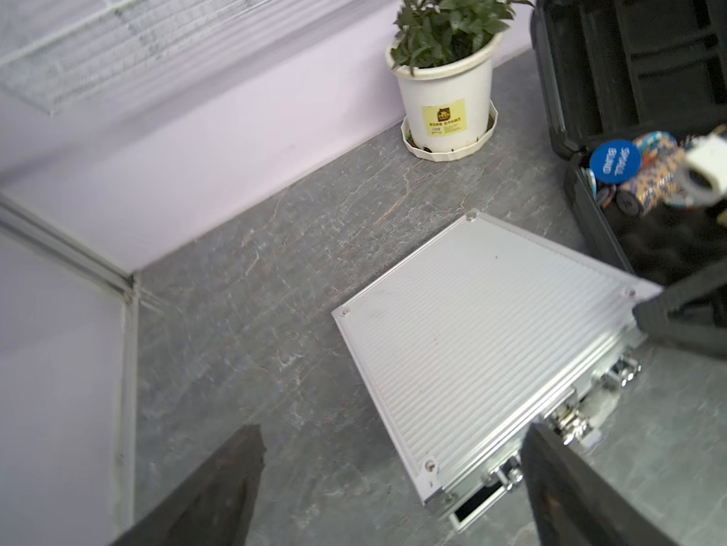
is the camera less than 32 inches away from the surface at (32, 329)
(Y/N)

Y

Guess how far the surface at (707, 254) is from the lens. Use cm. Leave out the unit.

27.7

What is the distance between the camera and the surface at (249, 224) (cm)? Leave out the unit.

57.0

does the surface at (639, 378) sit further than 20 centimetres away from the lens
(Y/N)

Y

